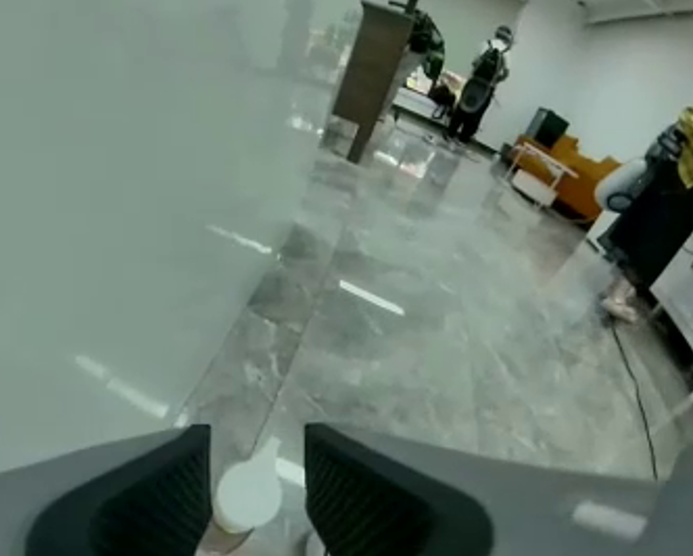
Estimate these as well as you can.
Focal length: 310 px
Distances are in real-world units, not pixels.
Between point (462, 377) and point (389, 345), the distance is 191 millimeters.
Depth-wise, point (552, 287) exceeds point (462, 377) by 720 millimeters.
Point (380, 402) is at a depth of 580 millimeters.
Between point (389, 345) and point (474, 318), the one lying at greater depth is point (474, 318).
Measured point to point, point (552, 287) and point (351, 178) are 1064 millimeters apart.
